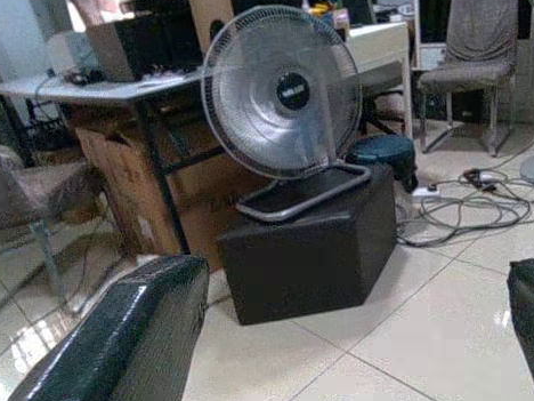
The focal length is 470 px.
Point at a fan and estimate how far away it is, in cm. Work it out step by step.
Position in the image: (281, 87)
Endpoints: (253, 8), (318, 203)
Size in the image = sqrt((318 - 253)^2 + (203 - 8)^2) = 206 px
Real size: about 50.8 cm
Distance from the camera = focal length * real size / size in the image = 470 * 50.8 / 206 = 115.9 cm
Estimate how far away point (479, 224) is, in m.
1.603
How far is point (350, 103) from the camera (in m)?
1.271
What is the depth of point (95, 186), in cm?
161.1
